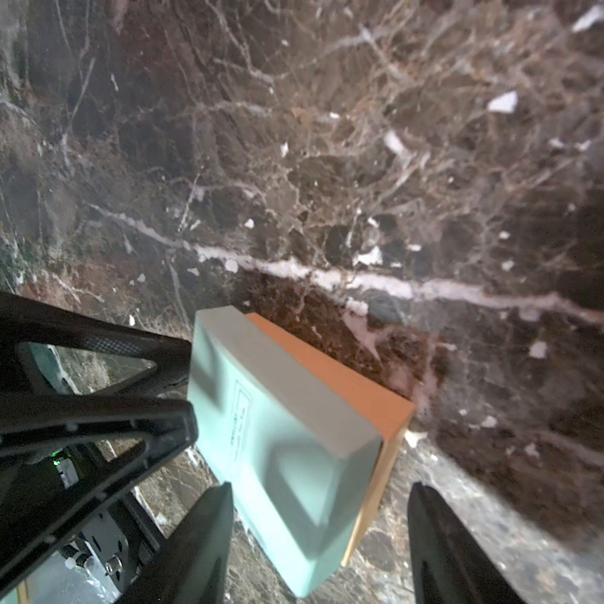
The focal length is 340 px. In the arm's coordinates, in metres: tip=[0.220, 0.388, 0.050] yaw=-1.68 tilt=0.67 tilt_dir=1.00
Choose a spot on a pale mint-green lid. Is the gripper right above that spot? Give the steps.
Pale mint-green lid: pixel (274, 444)
Going straight down, the gripper lands at: (319, 504)
Error right in the image ≈ -0.014 m
Error up in the image ≈ 0.014 m
Image right, in the arm's axes = (cos(yaw), sin(yaw)) = (cos(-1.68), sin(-1.68)) = (-0.109, -0.994)
Image up, in the arm's axes = (-sin(yaw), cos(yaw)) = (0.994, -0.109)
Move = error right · image right + error up · image up = -0.014 · (-0.109, -0.994) + 0.014 · (0.994, -0.109) = (0.015, 0.012) m
New position = tip + move = (0.220, 0.388) + (0.015, 0.012) = (0.235, 0.400) m
Length of the move = √(0.015² + 0.012²) = 0.019 m
Lined up (within 0.02 m)? 0.019 < 0.02, so yes
